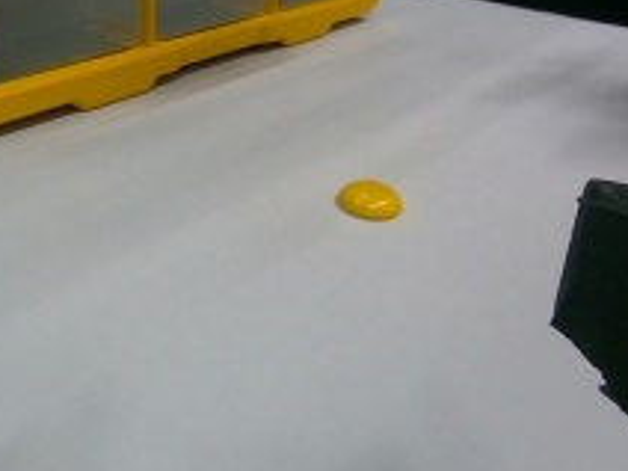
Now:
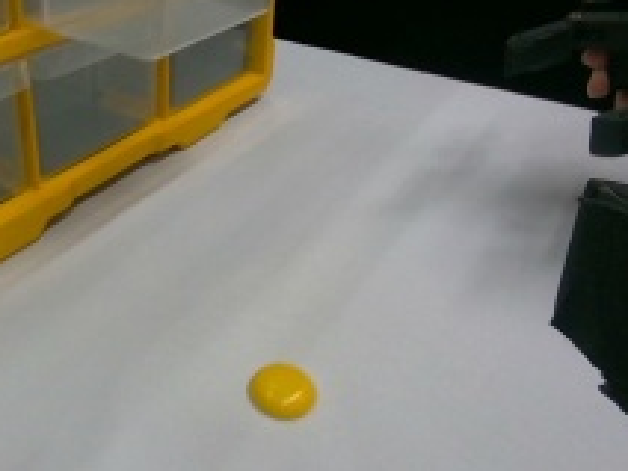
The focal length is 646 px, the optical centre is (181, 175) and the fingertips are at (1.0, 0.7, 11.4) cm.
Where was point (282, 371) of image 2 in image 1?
[373, 185]
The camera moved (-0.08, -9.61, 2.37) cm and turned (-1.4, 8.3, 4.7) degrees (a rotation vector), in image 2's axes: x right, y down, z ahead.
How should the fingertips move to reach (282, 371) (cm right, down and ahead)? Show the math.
In image 1: (373, 185)
Lens distortion: small
Without the rotation = (373, 185) rotated by (1.4, -8.3, -4.7) degrees = (274, 158)
Shift in y = 158 − 371 = -213 px
Pixels from centre = 158 − 175 = -17 px
Depth = (focal length × move down − pixels from centre × move ahead) / shift = (646 × (-9.61) − (-17) × 2.37) / (-213) = (-6208.06 − (-40.29)) / (-213) = -6167.77 / (-213) = 29.0 cm
Right of the camera = (x − centre x) × depth / focal length = (282 − 181) × 29.0 / 646 = 4.5 cm
Down from the camera = (y − centre y) × depth / focal length = (371 − 175) × 29.0 / 646 = 8.8 cm
From the fingertips = (right, down, depth) − fingertips = (4.5, 8.8, 29.0) − (1.0, 0.7, 11.4) = (3.5, 8.1, 17.6) cm
Would closing now pinch that exact spot? no
